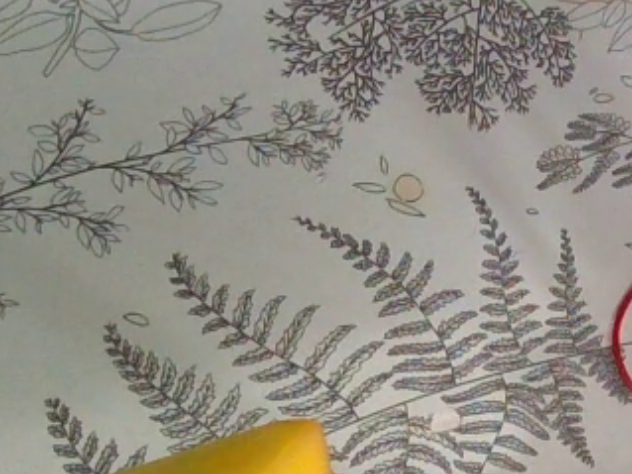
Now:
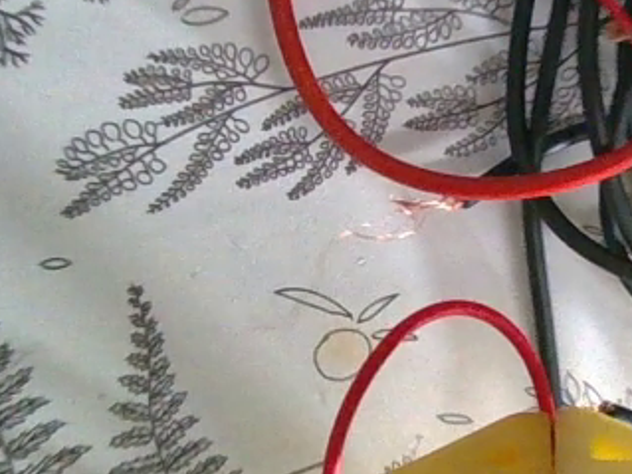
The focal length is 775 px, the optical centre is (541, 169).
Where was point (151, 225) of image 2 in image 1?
[574, 198]
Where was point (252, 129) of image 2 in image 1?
[620, 158]
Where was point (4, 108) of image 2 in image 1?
[518, 133]
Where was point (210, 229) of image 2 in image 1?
[599, 206]
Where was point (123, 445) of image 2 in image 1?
[553, 309]
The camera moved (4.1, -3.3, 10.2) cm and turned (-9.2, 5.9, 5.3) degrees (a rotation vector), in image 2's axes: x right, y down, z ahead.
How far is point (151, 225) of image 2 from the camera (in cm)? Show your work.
Match in image 1: (574, 198)
Lens distortion: small
With the camera's turn undone = (574, 198) rotated by (9.2, -5.9, -5.3) degrees = (491, 74)
Disparity in x = 491 − 151 = 340 px
Pixels from centre = 491 − 541 = -50 px
Depth = (focal length × move right − pixels from centre × move ahead) / disparity = (775 × 4.1 − (-50) × 10.2) / 340 = (3177.5 − (-510)) / 340 = 3687.5 / 340 = 10.8 cm
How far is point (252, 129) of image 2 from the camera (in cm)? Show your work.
Match in image 1: (620, 158)
Lens distortion: small
With the camera's turn undone = (620, 158) rotated by (9.2, -5.9, -5.3) degrees = (533, 29)
Disparity in x = 533 − 252 = 281 px
Pixels from centre = 533 − 541 = -8 px
Depth = (focal length × move right − pixels from centre × move ahead) / disparity = (775 × 4.1 − (-8) × 10.2) / 281 = (3177.5 − (-81.6)) / 281 = 3259.1 / 281 = 11.6 cm
